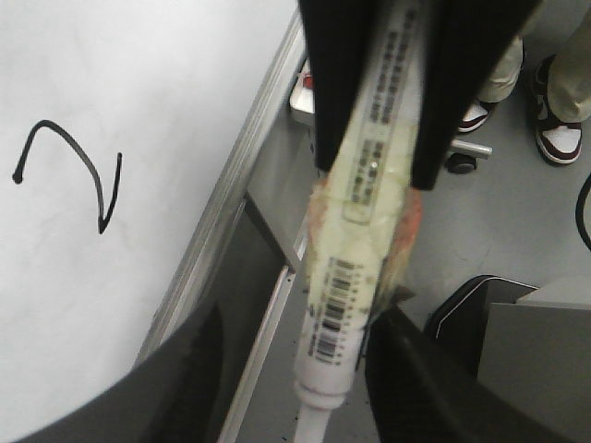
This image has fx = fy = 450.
Tell me which of the point at (302, 413) and the point at (466, 34) is more distant from the lens. Answer in a sentence.
The point at (302, 413) is farther.

Tell me which of the point at (104, 141) and the point at (320, 370) is more distant from the lens. Answer in a sentence.
The point at (104, 141) is farther.

Tell me which of the point at (23, 28) and the point at (541, 56) is more distant from the lens. Answer in a sentence.
The point at (541, 56) is farther.

Quick one: depth of the point at (193, 169)? A rough figure will do. Tell me briefly.
Around 27 centimeters.

I'd like to know the distance between the point at (193, 169) and the point at (302, 413). A rough figure will do. Tell me briefly.
About 19 centimeters, straight-line.

How long would a straight line from the point at (104, 141) to the point at (320, 370) be? A rough figure will do. Answer in a sentence.
I'd say 18 centimeters.

